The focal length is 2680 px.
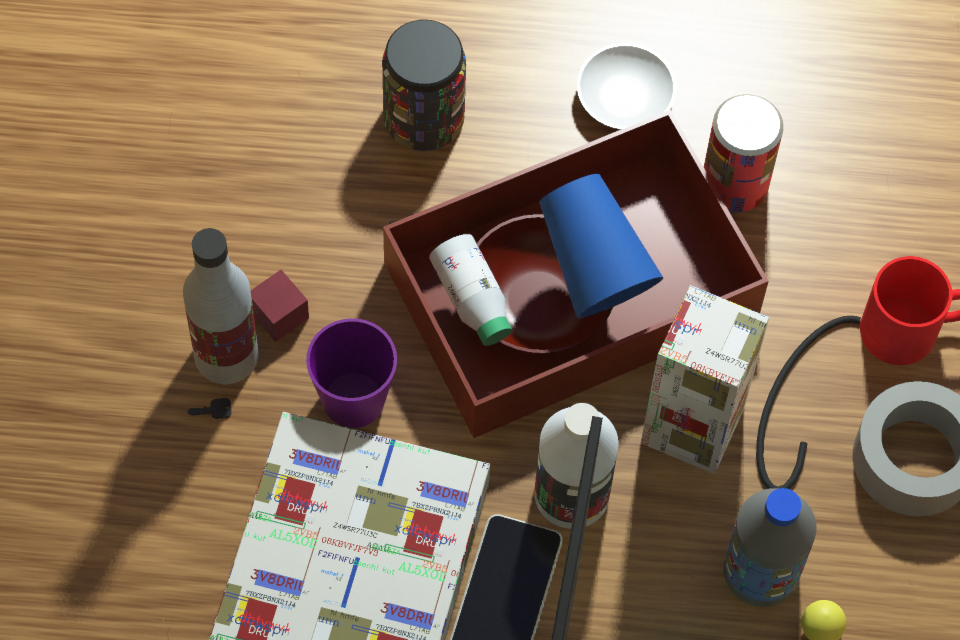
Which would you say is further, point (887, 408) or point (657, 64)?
point (657, 64)

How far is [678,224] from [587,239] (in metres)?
0.18

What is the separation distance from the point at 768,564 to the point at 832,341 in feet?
0.98

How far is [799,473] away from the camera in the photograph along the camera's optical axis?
2468 millimetres

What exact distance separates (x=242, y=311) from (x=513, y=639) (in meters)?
0.38

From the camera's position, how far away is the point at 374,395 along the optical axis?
2.40 m

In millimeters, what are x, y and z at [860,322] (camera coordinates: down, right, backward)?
(2, 361, -2539)

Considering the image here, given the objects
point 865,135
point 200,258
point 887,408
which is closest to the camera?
point 200,258

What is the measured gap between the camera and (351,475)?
2405 mm

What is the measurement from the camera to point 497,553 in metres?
2.42

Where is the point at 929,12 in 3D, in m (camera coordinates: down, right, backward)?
(-0.309, 0.451, -2.689)

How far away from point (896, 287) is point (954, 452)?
167mm

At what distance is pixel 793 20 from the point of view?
2682 millimetres

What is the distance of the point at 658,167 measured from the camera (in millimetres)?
2603

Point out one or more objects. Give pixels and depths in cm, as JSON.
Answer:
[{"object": "bowl", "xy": [626, 85], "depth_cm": 264.1}]

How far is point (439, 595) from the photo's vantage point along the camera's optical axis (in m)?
2.36

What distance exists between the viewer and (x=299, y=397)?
2.50m

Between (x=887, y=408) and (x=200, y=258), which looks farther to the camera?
(x=887, y=408)
